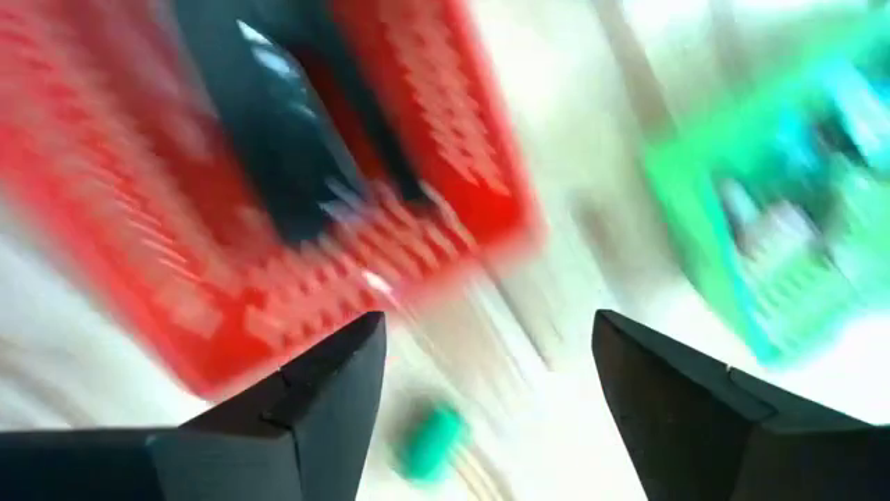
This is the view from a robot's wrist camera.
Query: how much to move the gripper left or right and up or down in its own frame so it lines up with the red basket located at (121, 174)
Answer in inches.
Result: Aligning the claw with the red basket located at (121, 174) in the gripper's frame takes 4.7 inches left and 1.1 inches up.
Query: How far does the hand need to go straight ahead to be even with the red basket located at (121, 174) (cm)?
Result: Close to 5.2 centimeters.
